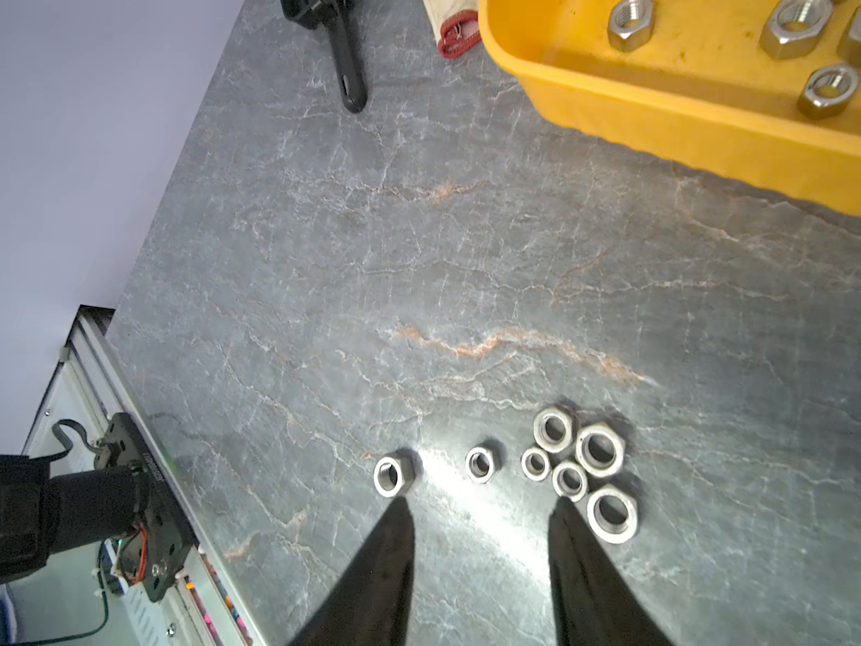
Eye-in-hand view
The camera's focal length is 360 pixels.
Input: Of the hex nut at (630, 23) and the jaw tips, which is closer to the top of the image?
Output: The hex nut at (630, 23).
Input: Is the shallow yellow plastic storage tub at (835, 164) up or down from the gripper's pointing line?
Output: Up.
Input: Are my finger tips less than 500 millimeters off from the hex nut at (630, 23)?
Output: Yes.
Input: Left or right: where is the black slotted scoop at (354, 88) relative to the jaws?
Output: Left.
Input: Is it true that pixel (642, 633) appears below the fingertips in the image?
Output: Yes.
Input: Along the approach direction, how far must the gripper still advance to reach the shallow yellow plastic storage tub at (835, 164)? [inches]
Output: 2.9 inches.
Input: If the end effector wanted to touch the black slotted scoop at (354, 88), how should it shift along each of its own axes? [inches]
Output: 4.1 inches left; 4.4 inches up; 11.2 inches forward.
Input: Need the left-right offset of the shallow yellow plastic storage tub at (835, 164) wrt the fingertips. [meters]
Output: 0.125 meters right.
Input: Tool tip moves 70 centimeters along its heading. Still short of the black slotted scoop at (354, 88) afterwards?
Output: No.
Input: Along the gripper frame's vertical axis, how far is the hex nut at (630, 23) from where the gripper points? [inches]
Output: 5.4 inches up.
